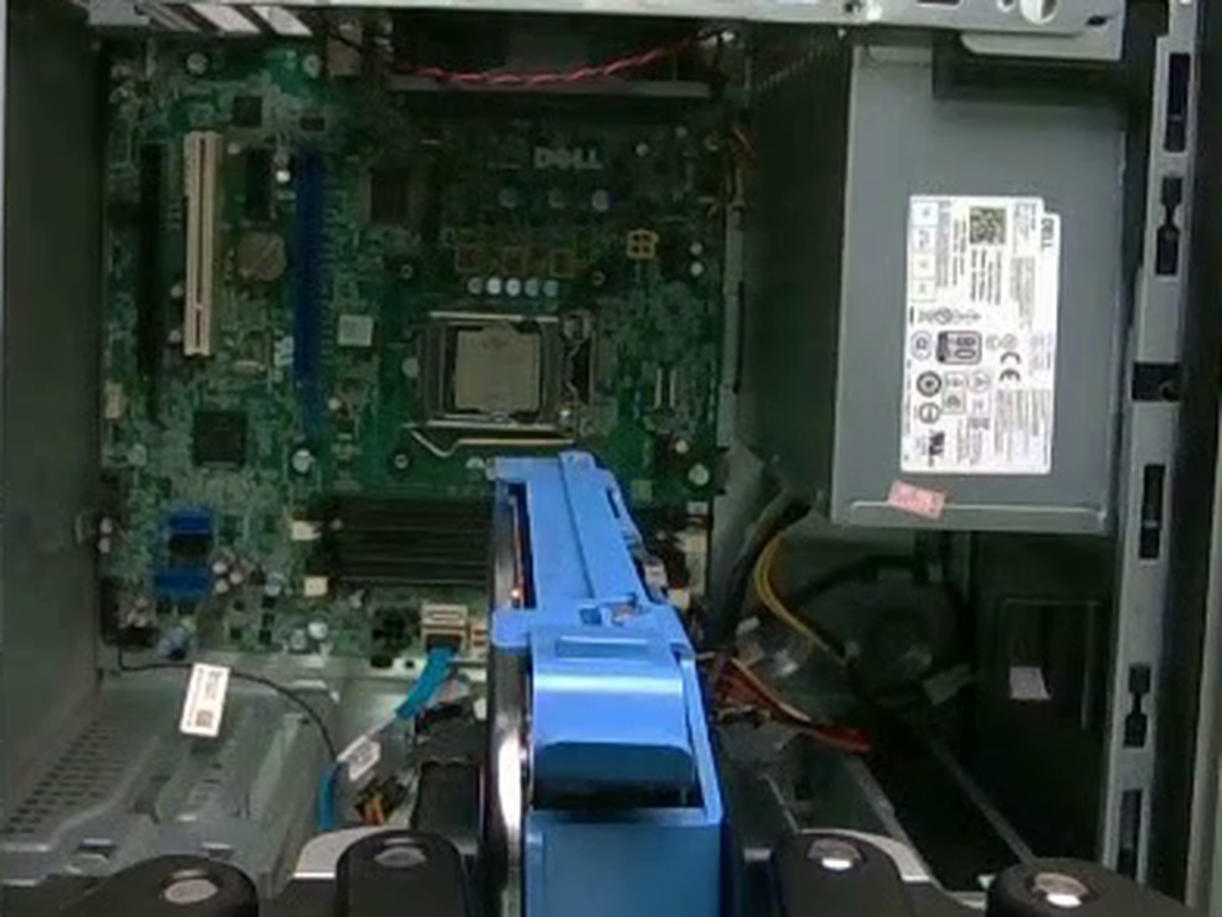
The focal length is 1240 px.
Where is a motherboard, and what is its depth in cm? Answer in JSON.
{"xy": [378, 288], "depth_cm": 48.3}
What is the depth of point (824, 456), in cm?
35.8
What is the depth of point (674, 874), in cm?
12.6
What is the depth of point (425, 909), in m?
0.101
